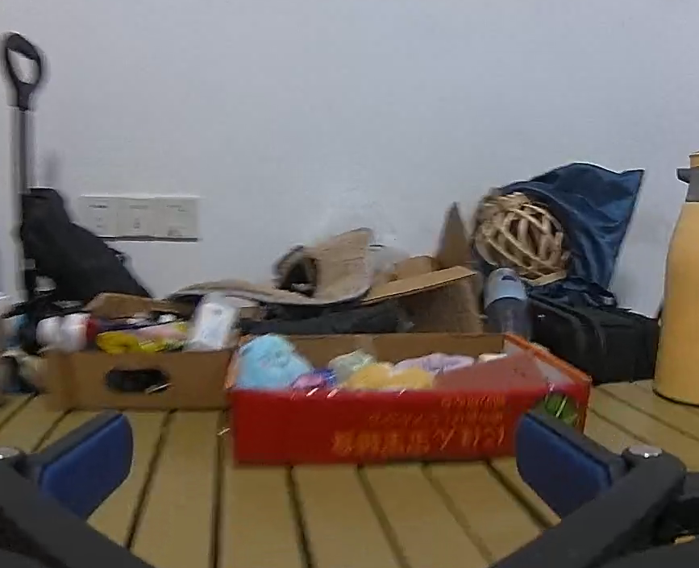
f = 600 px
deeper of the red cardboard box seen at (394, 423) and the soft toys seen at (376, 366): the soft toys
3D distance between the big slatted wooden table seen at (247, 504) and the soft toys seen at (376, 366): 9.0 inches
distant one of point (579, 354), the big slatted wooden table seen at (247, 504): point (579, 354)
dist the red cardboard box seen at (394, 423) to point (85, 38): 41.9 inches
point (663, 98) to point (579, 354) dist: 38.5 inches
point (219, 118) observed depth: 46.7 inches
